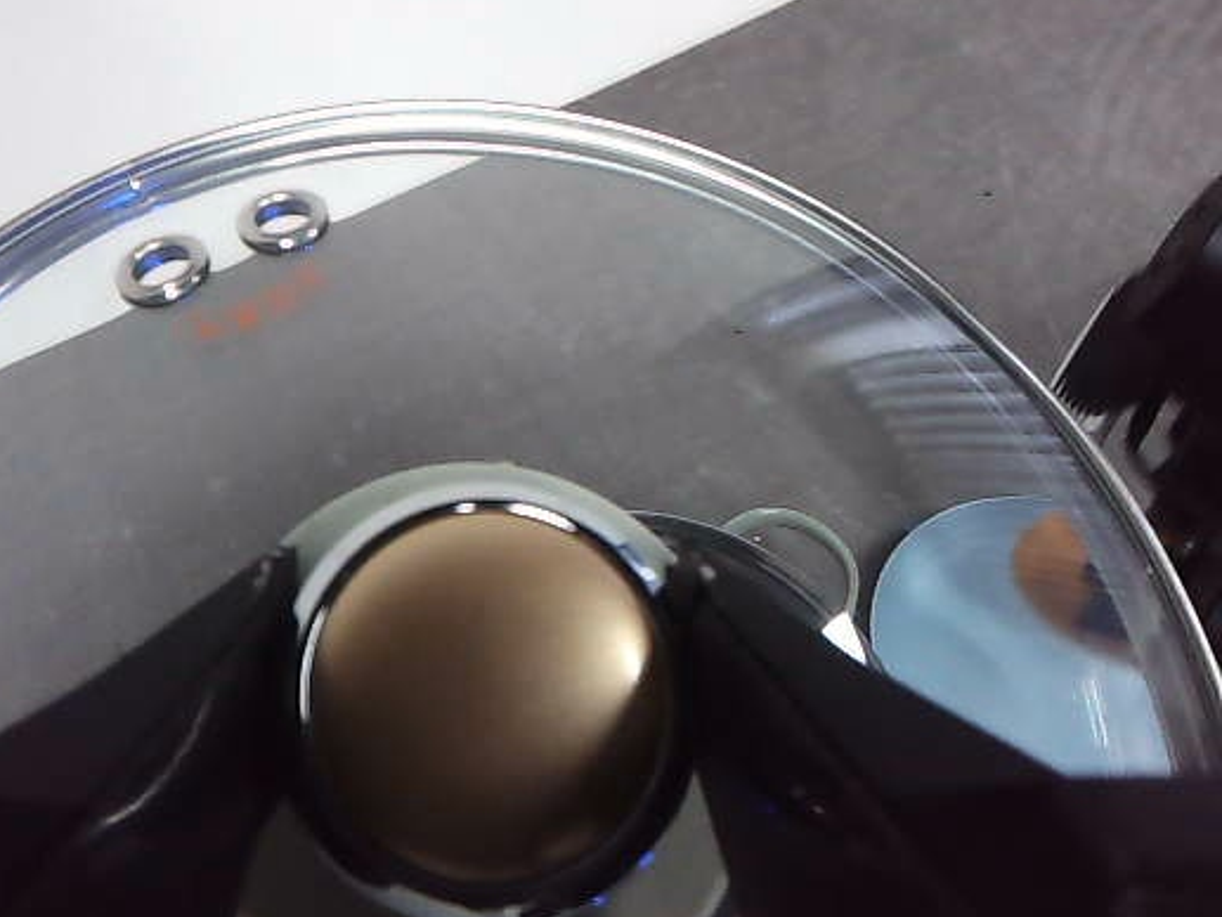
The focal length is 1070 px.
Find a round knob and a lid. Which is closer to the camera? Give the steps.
Round knob: at (495, 707), depth ≈ 10.8 cm
Lid: at (289, 310), depth ≈ 82.5 cm
Depths: 10.8 < 82.5
Closer to the camera: round knob
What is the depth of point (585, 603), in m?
0.11
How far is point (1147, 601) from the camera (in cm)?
17.9
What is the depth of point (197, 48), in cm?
72.4
